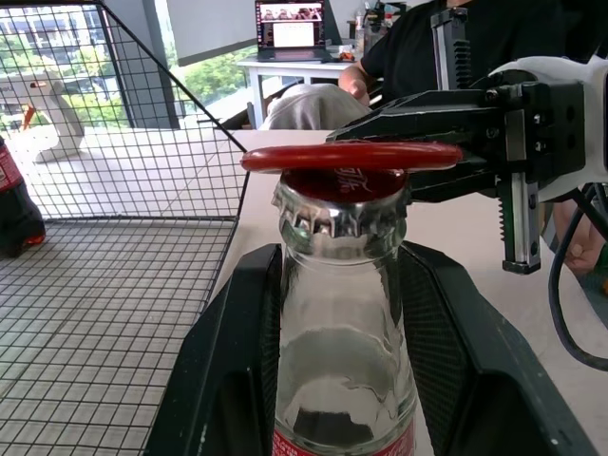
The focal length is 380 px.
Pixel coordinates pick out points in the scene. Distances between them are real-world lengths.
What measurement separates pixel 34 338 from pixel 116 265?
0.281 feet

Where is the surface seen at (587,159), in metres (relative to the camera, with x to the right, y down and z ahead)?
(0.114, -0.028, 0.150)

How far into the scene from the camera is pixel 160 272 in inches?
12.71

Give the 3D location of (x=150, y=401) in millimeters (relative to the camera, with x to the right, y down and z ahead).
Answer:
(-91, 103, 220)

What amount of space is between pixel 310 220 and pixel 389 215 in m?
0.017

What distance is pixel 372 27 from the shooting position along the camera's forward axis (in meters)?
1.416

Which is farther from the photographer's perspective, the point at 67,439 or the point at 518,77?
the point at 67,439

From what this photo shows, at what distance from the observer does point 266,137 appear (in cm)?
60.7

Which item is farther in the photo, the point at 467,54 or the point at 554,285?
the point at 554,285

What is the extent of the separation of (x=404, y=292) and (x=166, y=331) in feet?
0.711

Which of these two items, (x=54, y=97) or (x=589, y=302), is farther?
(x=54, y=97)

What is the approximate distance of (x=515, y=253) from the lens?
14.8 centimetres

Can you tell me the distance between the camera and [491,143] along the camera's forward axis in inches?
5.46

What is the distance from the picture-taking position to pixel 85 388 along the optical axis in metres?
0.230

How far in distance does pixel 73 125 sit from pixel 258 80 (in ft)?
3.842

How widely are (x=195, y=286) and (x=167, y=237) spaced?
0.086 metres

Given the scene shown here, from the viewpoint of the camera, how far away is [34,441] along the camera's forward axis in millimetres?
204

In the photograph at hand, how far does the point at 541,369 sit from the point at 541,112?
10.2cm

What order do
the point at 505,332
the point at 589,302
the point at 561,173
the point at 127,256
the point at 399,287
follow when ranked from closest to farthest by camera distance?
the point at 505,332
the point at 399,287
the point at 561,173
the point at 589,302
the point at 127,256

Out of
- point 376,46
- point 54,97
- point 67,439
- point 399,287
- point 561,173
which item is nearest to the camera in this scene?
point 399,287

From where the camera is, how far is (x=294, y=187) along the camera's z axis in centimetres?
8.1

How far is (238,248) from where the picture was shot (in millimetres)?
343

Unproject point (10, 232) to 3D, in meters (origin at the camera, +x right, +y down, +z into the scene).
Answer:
(-0.263, 0.004, 0.333)
